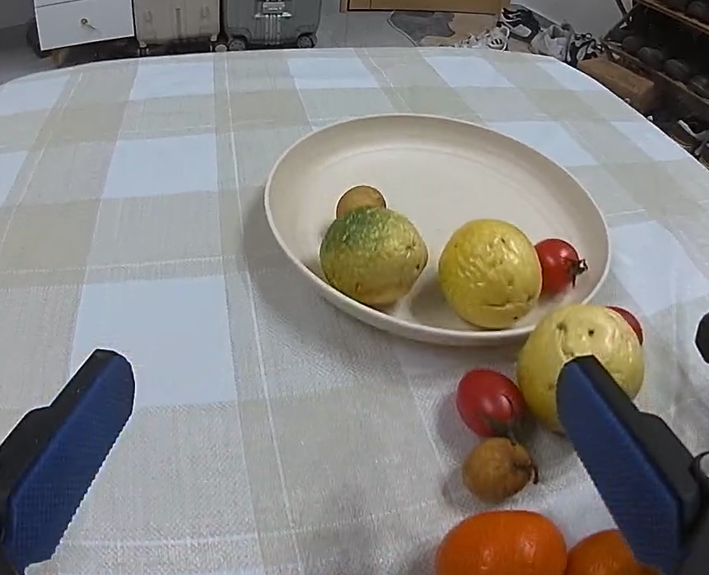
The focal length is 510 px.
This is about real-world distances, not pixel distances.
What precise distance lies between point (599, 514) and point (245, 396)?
0.517 feet

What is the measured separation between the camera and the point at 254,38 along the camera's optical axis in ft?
4.994

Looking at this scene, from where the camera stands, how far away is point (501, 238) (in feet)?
0.710

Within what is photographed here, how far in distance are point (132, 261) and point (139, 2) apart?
1502mm

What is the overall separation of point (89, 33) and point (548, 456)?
173.9 cm

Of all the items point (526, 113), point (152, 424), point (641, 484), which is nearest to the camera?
point (641, 484)

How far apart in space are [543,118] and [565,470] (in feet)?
1.113

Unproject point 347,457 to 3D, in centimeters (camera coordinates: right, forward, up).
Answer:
(-0.2, 19.3, -6.8)

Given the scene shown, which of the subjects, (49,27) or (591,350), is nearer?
(591,350)

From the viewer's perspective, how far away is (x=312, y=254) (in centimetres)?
26.7

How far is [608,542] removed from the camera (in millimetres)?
139

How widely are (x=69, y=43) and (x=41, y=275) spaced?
1.563 m

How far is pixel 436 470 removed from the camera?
0.630 feet

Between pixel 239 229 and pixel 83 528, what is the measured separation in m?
0.182

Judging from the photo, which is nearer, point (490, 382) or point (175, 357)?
point (490, 382)

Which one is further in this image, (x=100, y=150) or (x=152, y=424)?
(x=100, y=150)

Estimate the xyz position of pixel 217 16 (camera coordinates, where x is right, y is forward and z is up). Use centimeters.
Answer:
(-45.4, 145.0, 88.2)

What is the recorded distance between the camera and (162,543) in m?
0.158

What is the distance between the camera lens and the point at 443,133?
0.342m

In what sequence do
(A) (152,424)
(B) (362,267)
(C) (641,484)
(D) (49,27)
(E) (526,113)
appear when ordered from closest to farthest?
(C) (641,484) < (A) (152,424) < (B) (362,267) < (E) (526,113) < (D) (49,27)

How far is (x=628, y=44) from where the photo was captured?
4.522 ft

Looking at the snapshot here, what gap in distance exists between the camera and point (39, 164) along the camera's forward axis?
30.3cm

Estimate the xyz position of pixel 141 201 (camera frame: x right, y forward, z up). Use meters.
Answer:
(-0.132, 0.290, 0.050)
